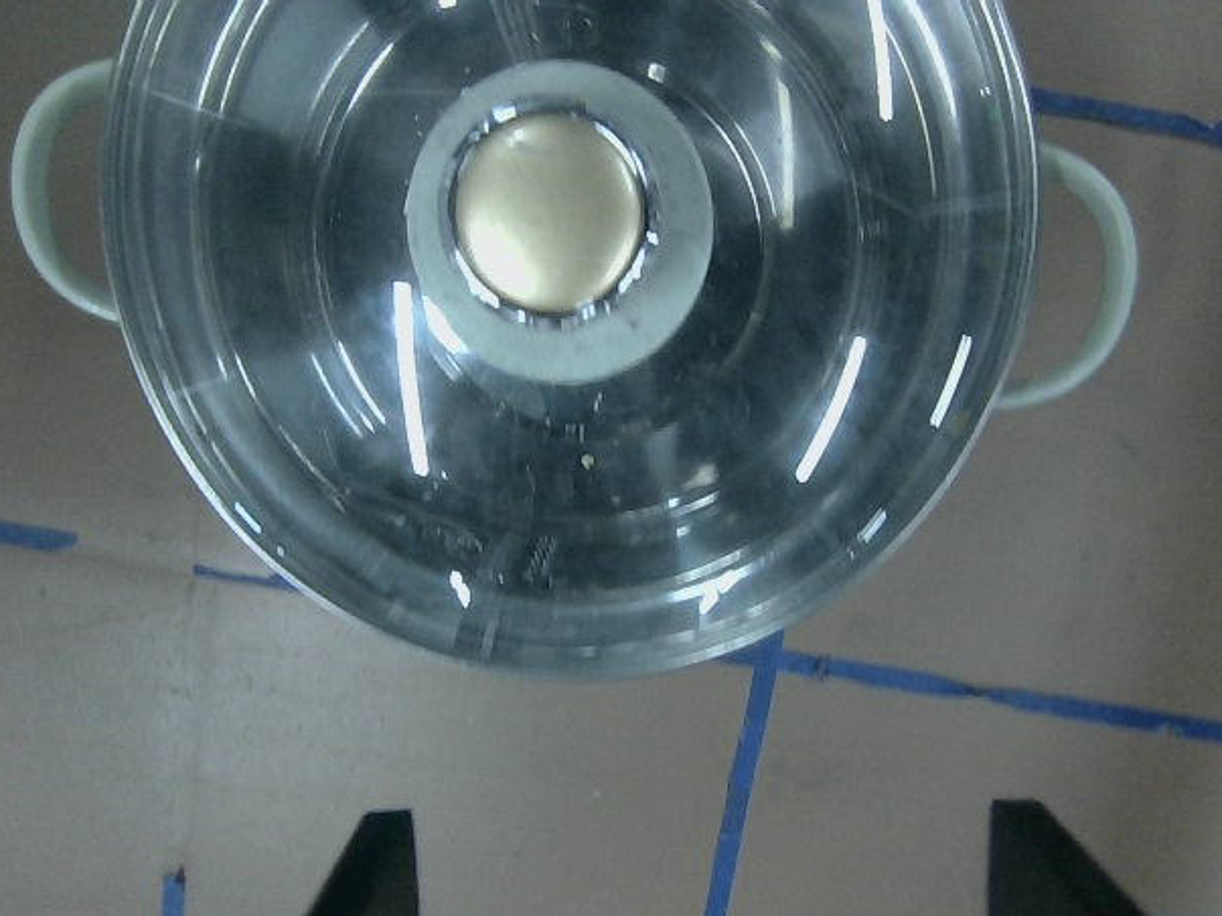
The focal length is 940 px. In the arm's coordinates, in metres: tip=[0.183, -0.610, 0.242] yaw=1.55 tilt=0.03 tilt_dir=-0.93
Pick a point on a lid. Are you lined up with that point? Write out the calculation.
Lid: pixel (574, 329)
Going straight down, the gripper lands at: (679, 648)
Gap right in the image ≈ -0.023 m
Gap up in the image ≈ 0.088 m
Image right, in the arm's axes = (cos(yaw), sin(yaw)) = (cos(1.55), sin(1.55)) = (0.021, 1.000)
Image up, in the arm's axes = (-sin(yaw), cos(yaw)) = (-1.000, 0.021)
Move = gap right · image right + gap up · image up = -0.023 · (0.021, 1.000) + 0.088 · (-1.000, 0.021) = (-0.088, -0.021) m
Goal = tip + move = (0.183, -0.610) + (-0.088, -0.021) = (0.095, -0.631) m
Length of the move = √((-0.088)² + (-0.021)²) = 0.090 m
Lined up (within 0.02 m)? 0.090 ≥ 0.02, so no
